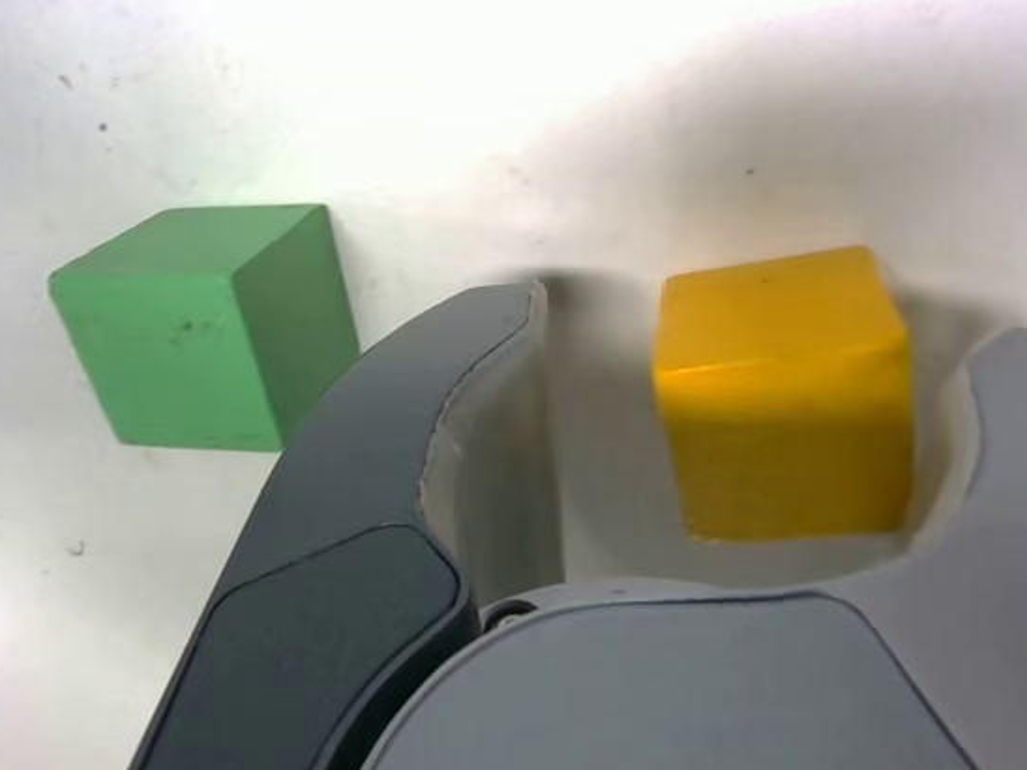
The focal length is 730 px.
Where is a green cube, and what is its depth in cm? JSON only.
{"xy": [190, 340], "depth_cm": 13.7}
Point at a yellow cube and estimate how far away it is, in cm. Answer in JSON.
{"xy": [788, 403], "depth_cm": 11.9}
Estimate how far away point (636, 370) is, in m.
0.169
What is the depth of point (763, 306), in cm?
13.2
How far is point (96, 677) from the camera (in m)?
0.288
